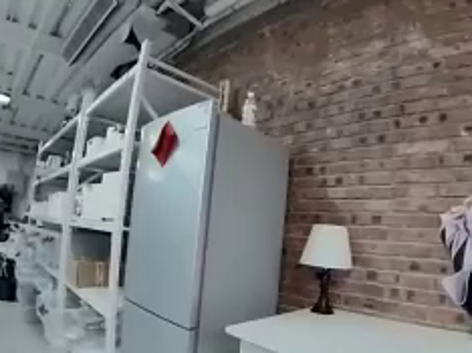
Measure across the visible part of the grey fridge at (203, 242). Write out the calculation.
True size ≈ 69.9 cm
Edges: (127, 236), (280, 249)
Size in the image = √((280 − 127)² + (249 − 236)²) = 154 px
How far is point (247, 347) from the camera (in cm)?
91.4
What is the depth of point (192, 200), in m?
1.088
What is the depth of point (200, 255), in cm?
106.8
